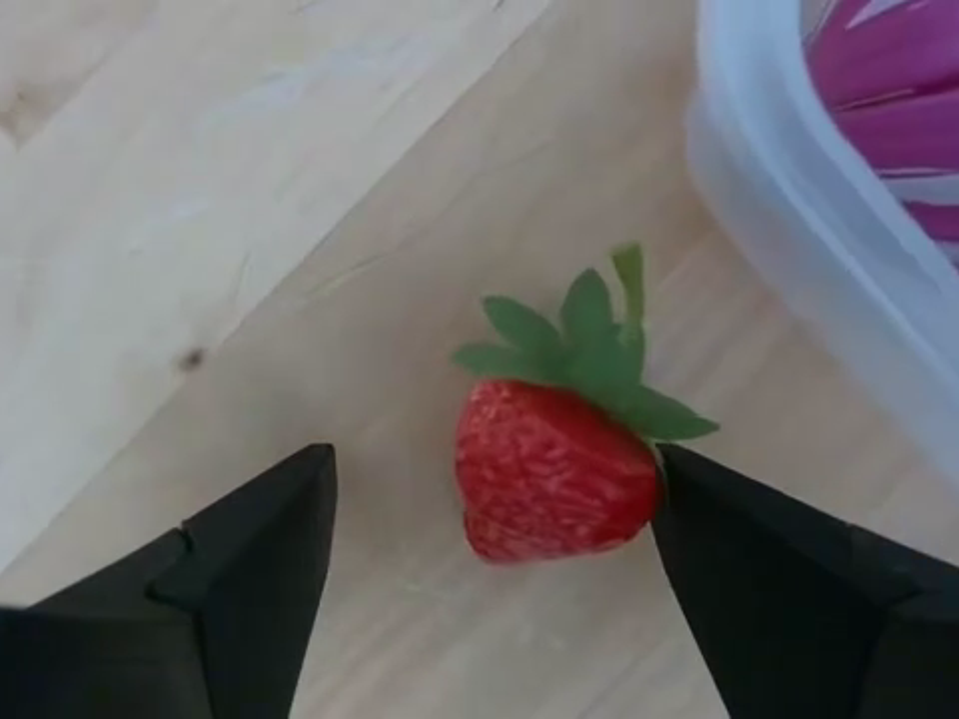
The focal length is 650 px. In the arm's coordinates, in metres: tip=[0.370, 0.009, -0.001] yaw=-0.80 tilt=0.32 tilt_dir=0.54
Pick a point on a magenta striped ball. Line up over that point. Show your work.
Magenta striped ball: pixel (940, 70)
Spot straight below the gripper: (496, 478)
Gap right in the picture: about 0.041 m
Gap up in the picture: about 0.052 m
Picture right, in the arm's axes = (cos(yaw), sin(yaw)) = (cos(-0.80), sin(-0.80)) = (0.697, -0.717)
Picture up, in the arm's axes = (-sin(yaw), cos(yaw)) = (0.717, 0.697)
Move = gap right * picture right + gap up * picture up = 0.041 * (0.697, -0.717) + 0.052 * (0.717, 0.697) = (0.066, 0.007) m
New position = tip + move = (0.370, 0.009) + (0.066, 0.007) = (0.436, 0.016) m
Length of the move = sqrt(0.066^2 + 0.007^2) = 0.066 m
Lined up before moving (within 0.02 m)? 0.066 >= 0.02, so no
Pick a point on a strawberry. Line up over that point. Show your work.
Strawberry: pixel (562, 422)
Spot straight below the gripper: (496, 478)
Gap right in the picture: about 0.008 m
Gap up in the picture: about 0.011 m
Picture right, in the arm's axes = (cos(yaw), sin(yaw)) = (cos(-0.80), sin(-0.80)) = (0.697, -0.717)
Picture up, in the arm's axes = (-sin(yaw), cos(yaw)) = (0.717, 0.697)
Move = gap right * picture right + gap up * picture up = 0.008 * (0.697, -0.717) + 0.011 * (0.717, 0.697) = (0.013, 0.002) m
New position = tip + move = (0.370, 0.009) + (0.013, 0.002) = (0.383, 0.011) m
Length of the move = sqrt(0.013^2 + 0.002^2) = 0.013 m
Lined up before moving (within 0.02 m)? 0.013 < 0.02, so yes
